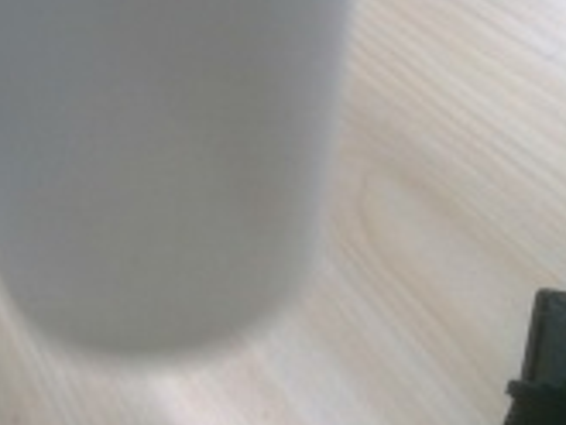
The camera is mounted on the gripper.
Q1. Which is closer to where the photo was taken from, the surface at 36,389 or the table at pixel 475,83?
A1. surface at 36,389

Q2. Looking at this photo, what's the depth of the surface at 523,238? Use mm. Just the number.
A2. 228

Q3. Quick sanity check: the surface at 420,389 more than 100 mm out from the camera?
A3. yes

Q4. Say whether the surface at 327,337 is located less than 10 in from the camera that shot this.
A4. yes

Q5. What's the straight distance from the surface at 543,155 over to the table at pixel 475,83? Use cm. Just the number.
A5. 4.1

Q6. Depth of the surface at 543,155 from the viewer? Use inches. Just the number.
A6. 10.1

